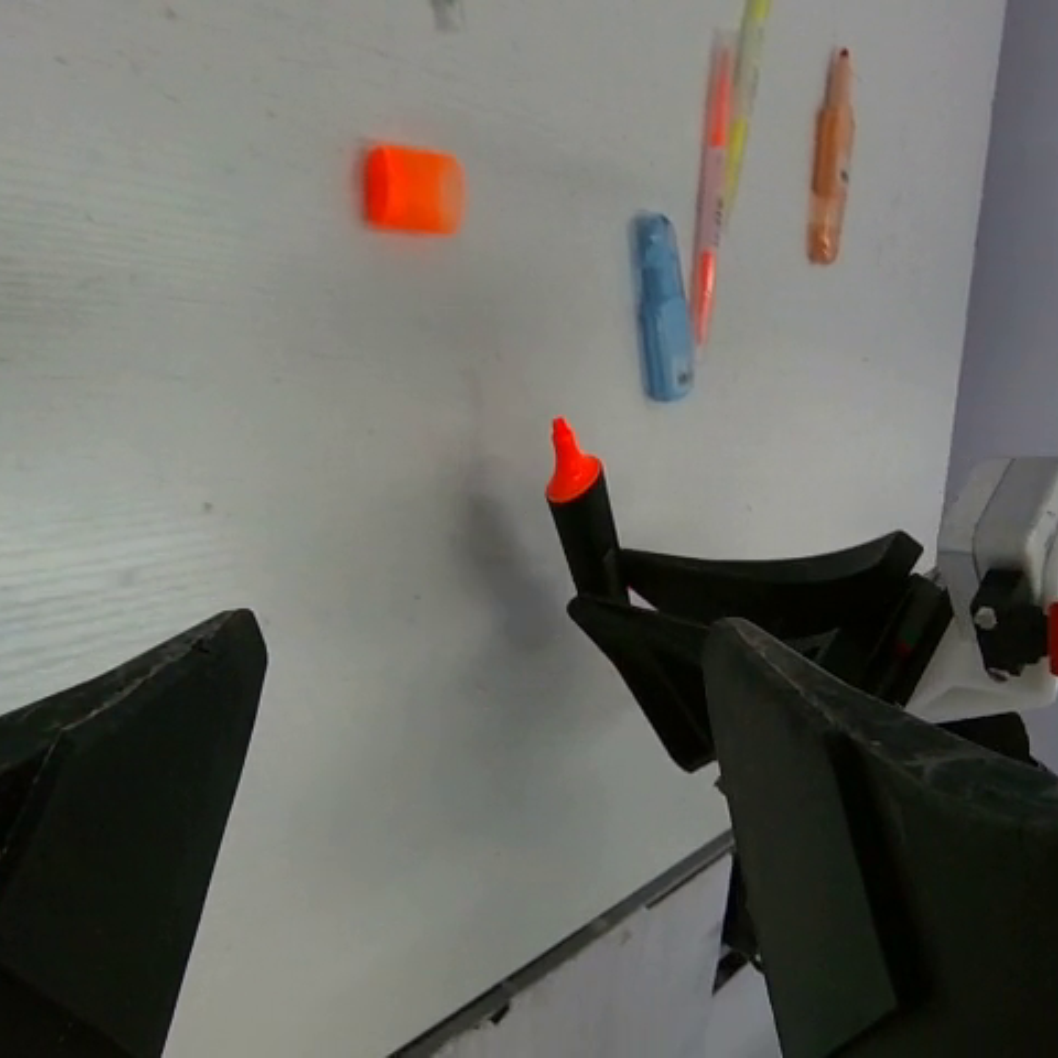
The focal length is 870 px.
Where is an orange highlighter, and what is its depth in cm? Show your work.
Position in the image: (838, 115)
Opposite edges: (820, 263), (844, 48)
Apparent size = sqrt((844 - 820)**2 + (263 - 48)**2) = 216 px
Actual size ~ 11.7 cm
Distance = focal length * actual size / apparent size = 870 * 11.7 / 216 = 47.1 cm
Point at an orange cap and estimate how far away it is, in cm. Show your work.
Position in the image: (411, 186)
Opposite edges: (414, 148), (414, 230)
Apparent size = 230 - 148 = 82 px
Actual size ~ 2.6 cm
Distance = focal length * actual size / apparent size = 870 * 2.6 / 82 = 27.6 cm
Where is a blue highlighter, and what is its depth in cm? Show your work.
Position in the image: (666, 329)
Opposite edges: (655, 215), (672, 400)
Apparent size = sqrt((672 - 655)**2 + (400 - 215)**2) = 186 px
Actual size ~ 8.3 cm
Distance = focal length * actual size / apparent size = 870 * 8.3 / 186 = 38.8 cm
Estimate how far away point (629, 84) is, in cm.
37.0
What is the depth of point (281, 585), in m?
0.290
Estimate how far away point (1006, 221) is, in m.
0.733
